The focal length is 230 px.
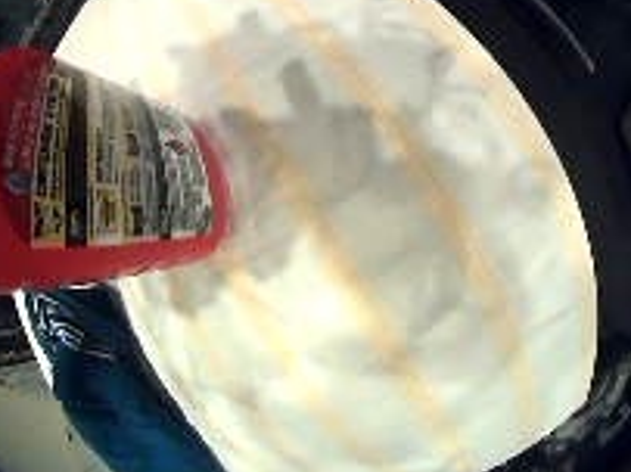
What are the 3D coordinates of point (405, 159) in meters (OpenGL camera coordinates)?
(0.048, 0.037, -0.116)

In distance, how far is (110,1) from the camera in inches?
5.81

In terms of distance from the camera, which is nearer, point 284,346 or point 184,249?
point 184,249

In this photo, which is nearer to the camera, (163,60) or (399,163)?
(399,163)

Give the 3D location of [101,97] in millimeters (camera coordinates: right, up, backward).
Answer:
(-80, 45, -54)

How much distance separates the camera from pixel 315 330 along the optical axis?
14.5cm

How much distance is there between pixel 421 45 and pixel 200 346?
0.850 ft

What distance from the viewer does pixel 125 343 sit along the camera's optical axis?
7.63 inches

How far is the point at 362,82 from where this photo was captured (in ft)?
0.367

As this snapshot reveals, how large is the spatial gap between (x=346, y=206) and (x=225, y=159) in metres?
0.083

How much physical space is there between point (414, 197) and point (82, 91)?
15.3cm

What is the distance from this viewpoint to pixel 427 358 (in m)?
0.132

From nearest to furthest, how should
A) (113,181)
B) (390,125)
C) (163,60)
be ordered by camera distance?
(113,181), (390,125), (163,60)

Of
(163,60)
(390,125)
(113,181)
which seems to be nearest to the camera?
(113,181)

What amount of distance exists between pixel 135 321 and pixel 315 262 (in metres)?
0.198

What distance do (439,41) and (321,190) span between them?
0.114 meters

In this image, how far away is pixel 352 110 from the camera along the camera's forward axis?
4.58 inches

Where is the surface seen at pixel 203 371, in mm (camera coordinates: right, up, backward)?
(-87, -119, -177)

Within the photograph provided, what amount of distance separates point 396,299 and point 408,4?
0.178 m

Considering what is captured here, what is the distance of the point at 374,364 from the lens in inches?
5.51

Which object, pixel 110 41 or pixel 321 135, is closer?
pixel 321 135

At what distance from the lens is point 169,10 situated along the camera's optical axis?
0.130 meters

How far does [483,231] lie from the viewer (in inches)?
4.46
